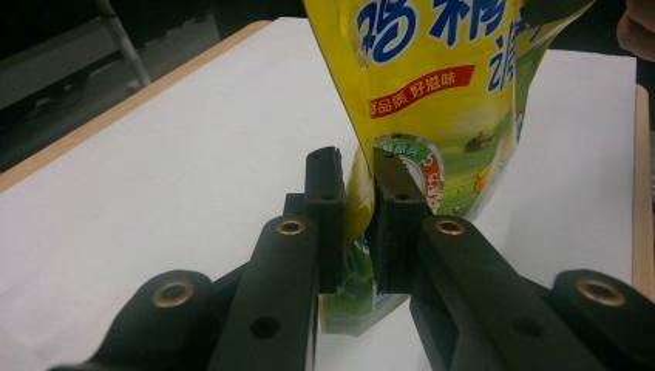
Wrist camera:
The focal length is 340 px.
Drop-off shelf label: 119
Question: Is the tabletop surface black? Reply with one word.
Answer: No

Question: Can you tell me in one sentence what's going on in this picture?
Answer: A black gripper is pinching a bright yellow and green plastic package with Chinese writing on it above a white surface, with part of a hand visible at the upper right.

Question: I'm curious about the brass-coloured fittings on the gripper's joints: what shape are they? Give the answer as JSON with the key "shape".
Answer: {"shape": "round ring"}

Question: What's the camera's distance to pixel (518, 40) (centimetres)? Just the number.
Answer: 12.5

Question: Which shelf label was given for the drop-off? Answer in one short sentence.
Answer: The drop-off shelf label is 119.

